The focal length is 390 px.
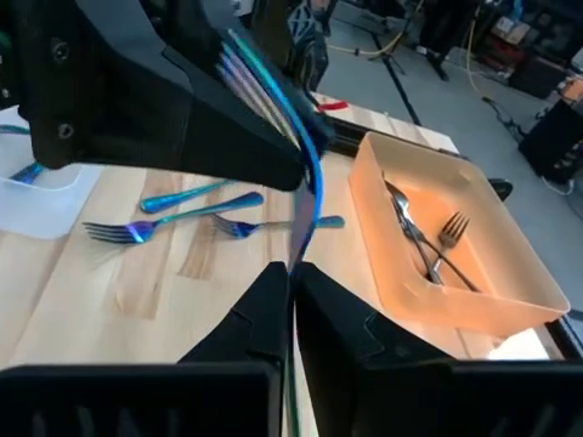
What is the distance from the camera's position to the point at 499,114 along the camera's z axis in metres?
4.191

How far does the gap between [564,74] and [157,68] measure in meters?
5.288

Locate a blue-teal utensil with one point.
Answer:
(317, 192)

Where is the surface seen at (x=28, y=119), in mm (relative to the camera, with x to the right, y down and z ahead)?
(-73, -27, 103)

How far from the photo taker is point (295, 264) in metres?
0.104

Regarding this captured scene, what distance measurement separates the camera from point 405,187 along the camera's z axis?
0.609 metres

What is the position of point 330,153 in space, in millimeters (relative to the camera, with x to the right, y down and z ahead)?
(58, -98, 607)

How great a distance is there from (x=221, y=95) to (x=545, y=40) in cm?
509.6

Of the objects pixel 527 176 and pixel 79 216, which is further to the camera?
pixel 527 176

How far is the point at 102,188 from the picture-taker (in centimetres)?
38.7

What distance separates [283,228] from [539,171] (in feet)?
12.082

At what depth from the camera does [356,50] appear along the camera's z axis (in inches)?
165.56

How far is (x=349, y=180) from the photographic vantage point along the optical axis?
0.568 metres

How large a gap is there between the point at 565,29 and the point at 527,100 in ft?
2.804

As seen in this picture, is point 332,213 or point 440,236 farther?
point 440,236

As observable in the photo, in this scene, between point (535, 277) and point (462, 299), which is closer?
point (462, 299)

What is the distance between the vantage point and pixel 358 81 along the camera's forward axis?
140.47 inches

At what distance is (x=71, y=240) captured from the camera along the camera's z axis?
13.00 inches
